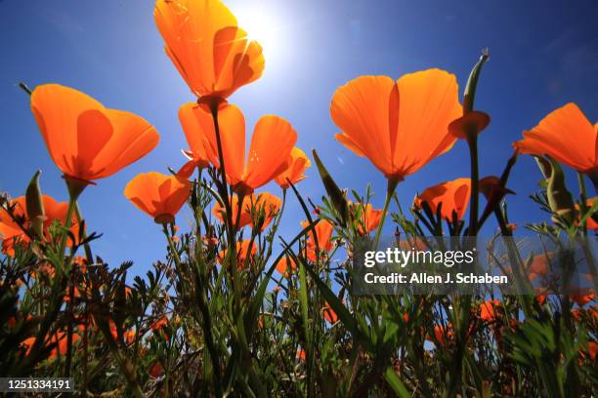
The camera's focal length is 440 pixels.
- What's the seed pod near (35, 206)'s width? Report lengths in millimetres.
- 8 mm.
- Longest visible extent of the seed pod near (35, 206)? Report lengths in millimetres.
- 30 mm.
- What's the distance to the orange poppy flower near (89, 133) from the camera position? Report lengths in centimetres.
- 21.4 cm.
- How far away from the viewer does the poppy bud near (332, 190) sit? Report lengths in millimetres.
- 214 mm.
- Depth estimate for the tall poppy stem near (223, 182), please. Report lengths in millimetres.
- 193 mm.
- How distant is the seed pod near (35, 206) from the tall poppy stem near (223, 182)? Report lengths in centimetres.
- 8.9 cm.
